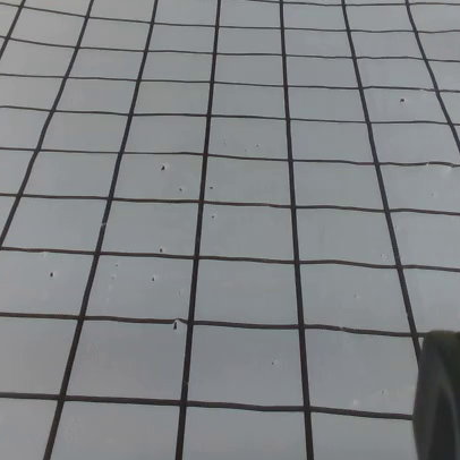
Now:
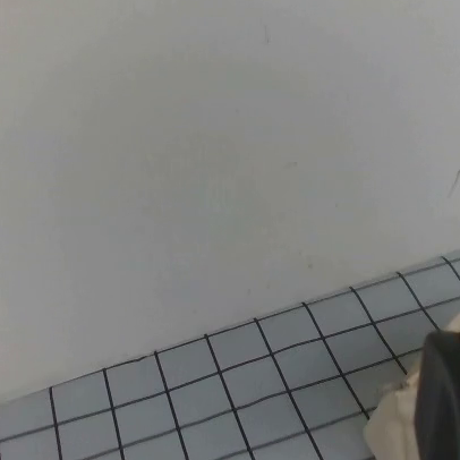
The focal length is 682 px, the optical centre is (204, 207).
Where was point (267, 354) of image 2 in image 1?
out of view
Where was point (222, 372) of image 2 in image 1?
[410, 4]
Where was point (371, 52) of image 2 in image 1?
out of view
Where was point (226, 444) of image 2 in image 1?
[399, 50]
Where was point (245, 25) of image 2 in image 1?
out of view
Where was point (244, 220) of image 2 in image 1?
out of view
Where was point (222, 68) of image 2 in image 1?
out of view
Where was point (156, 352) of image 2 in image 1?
out of view
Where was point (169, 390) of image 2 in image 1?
[346, 4]
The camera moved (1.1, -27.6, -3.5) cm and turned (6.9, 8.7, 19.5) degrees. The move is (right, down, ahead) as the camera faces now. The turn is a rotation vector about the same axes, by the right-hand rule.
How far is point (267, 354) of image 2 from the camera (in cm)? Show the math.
Match in image 1: out of view, so can't triangulate
Depth ≈ 63.0 cm
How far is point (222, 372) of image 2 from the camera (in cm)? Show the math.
Match in image 1: (410, 4)
Lens distortion: small
With the camera's turn undone = (410, 4) rotated by (-6.9, -8.7, -19.5) degrees = (238, 57)
Parallax in y = 57 − 372 = -315 px
Pixels from centre = 57 − 207 = -150 px
Depth = (focal length × move down − pixels from centre × move ahead) ÷ parallax = (682 × (-27.6) − (-150) × (-3.5)) ÷ (-315) = (-18823.2 − 525) ÷ (-315) = -19348.2 ÷ (-315) = 61.4 cm
